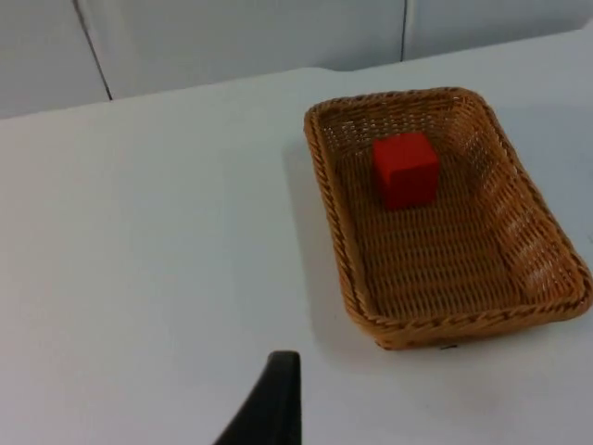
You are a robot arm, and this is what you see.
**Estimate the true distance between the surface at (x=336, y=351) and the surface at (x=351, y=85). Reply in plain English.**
roughly 38.9 cm

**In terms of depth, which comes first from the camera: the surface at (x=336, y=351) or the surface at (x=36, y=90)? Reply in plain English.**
The surface at (x=336, y=351), it seems.

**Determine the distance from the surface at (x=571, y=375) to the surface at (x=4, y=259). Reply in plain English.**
Estimated: 50.8 cm.

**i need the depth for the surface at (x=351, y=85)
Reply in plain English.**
The depth is 72.5 cm.

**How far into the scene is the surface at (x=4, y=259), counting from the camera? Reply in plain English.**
54.6 cm.

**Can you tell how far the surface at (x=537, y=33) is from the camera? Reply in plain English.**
Around 81.2 cm.

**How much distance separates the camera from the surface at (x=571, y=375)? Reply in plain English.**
Roughly 43.9 cm from the viewpoint.

